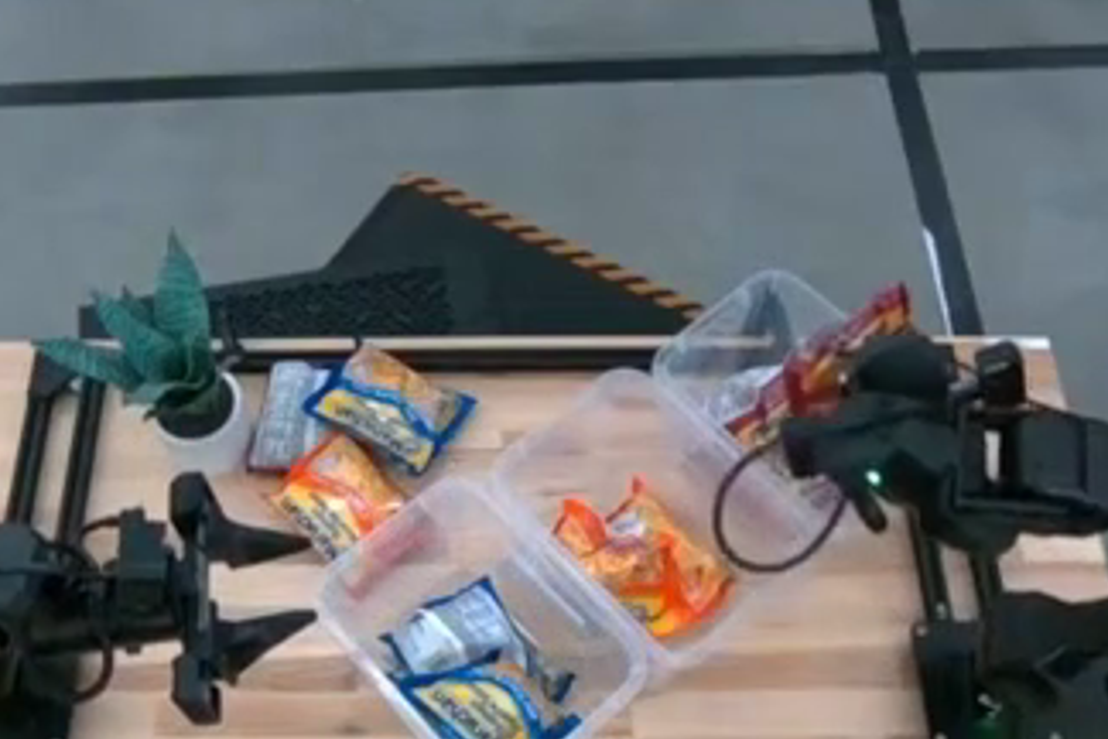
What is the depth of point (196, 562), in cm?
80.5
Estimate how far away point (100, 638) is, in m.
0.777
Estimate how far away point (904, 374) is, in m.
0.767
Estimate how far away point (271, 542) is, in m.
0.804
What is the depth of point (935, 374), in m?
0.766
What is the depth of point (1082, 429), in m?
0.686
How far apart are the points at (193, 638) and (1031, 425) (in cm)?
57.1
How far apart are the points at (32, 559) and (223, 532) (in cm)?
13.8
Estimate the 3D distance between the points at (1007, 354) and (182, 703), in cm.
63.5
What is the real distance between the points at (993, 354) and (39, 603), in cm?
69.6
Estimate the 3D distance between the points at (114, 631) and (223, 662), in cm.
8.4
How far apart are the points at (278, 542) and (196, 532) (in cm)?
6.7
